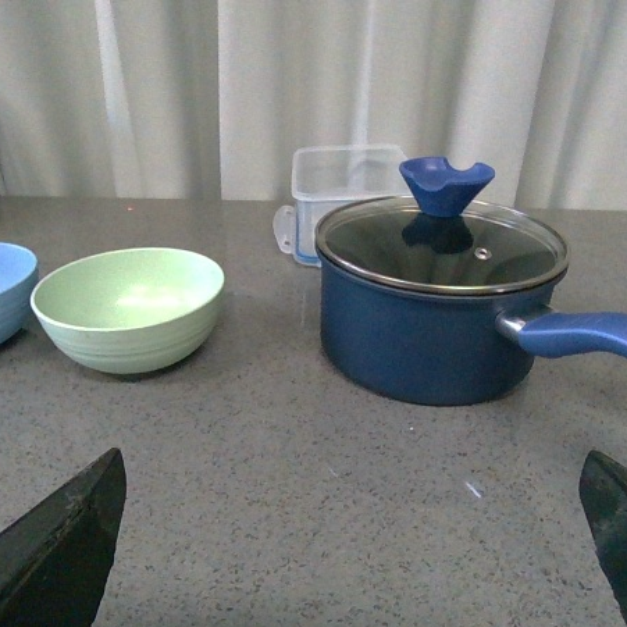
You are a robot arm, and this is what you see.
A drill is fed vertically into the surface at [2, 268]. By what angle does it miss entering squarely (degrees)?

61

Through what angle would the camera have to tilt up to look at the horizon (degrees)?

28

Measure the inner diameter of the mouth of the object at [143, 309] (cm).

12.5

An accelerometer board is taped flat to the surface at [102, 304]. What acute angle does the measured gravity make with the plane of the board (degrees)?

36

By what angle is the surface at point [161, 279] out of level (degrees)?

66

